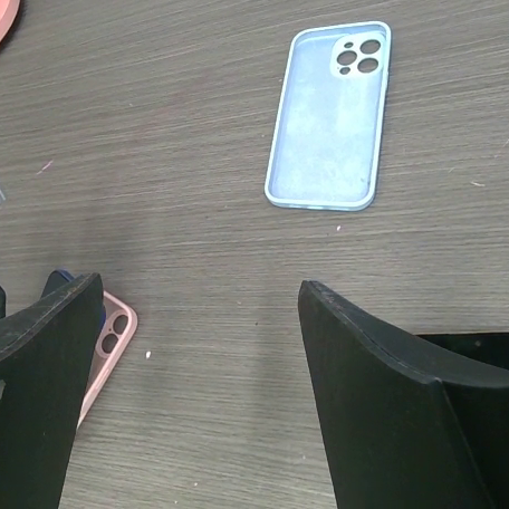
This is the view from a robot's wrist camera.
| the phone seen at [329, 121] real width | 84 mm |
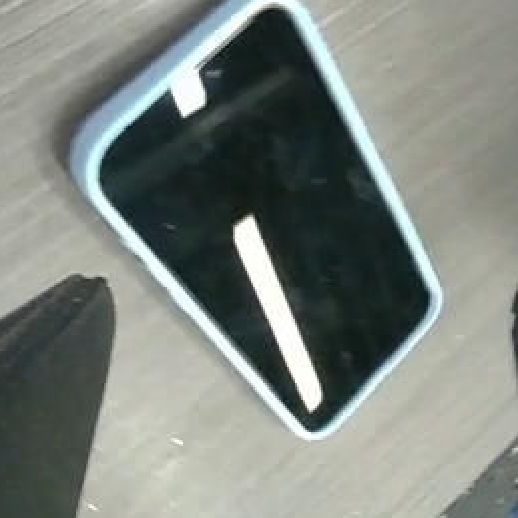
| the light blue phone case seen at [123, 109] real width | 83 mm |
